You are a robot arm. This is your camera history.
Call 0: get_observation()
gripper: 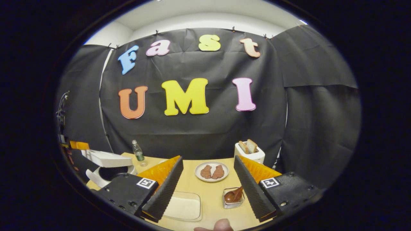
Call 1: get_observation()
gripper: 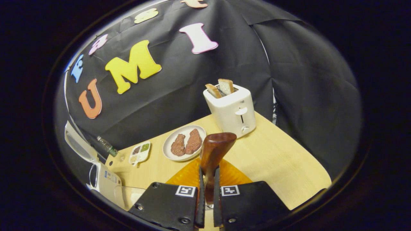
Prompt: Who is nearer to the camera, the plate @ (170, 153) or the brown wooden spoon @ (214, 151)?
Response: brown wooden spoon

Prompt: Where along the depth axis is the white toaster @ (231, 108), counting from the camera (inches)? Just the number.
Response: 10.8

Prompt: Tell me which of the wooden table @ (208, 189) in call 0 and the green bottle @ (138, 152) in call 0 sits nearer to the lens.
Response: wooden table

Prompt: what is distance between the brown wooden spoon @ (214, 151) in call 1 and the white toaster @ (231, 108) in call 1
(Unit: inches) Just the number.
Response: 8.3

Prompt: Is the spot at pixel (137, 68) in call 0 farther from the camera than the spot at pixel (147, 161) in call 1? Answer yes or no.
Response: Yes

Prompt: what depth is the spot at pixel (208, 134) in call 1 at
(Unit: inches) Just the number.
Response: 16.7

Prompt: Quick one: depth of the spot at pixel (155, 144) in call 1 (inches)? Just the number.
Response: 19.1

